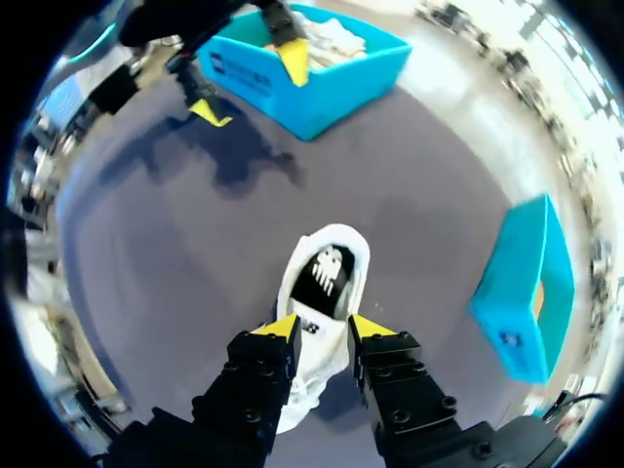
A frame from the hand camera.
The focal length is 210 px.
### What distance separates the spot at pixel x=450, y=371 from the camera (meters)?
Estimated at 0.270 meters.

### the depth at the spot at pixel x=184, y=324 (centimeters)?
About 23.0 centimeters from the camera.

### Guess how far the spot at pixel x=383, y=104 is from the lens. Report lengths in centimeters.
I'd estimate 36.1 centimeters.

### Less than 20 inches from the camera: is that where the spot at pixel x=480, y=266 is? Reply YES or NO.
YES

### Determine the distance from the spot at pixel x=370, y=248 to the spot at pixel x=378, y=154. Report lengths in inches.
~6.6 inches

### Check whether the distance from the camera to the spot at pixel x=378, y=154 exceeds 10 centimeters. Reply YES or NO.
YES

